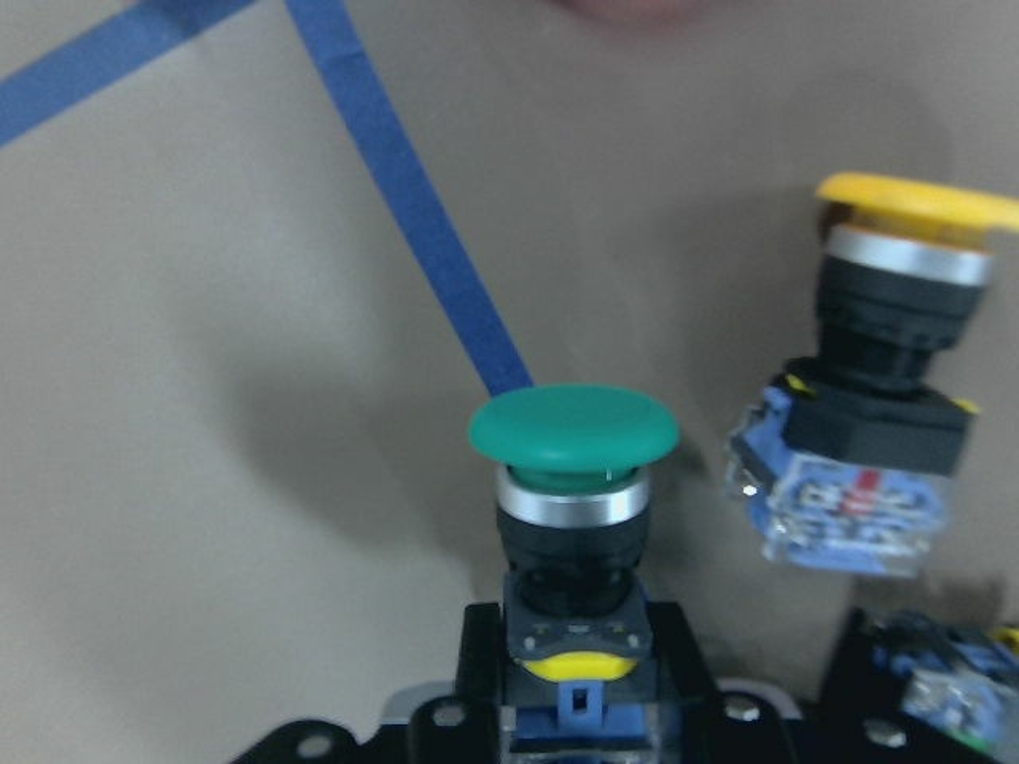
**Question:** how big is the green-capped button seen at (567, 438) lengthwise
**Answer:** 1.6 in

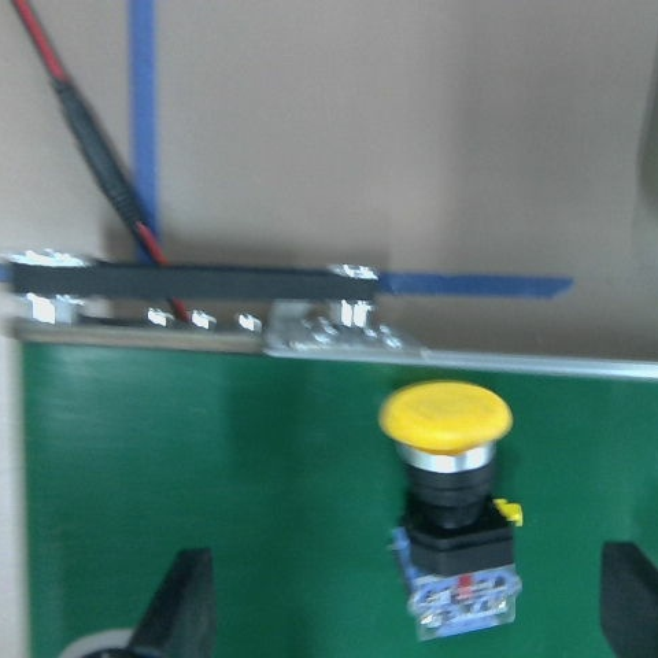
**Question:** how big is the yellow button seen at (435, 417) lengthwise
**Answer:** 1.8 in

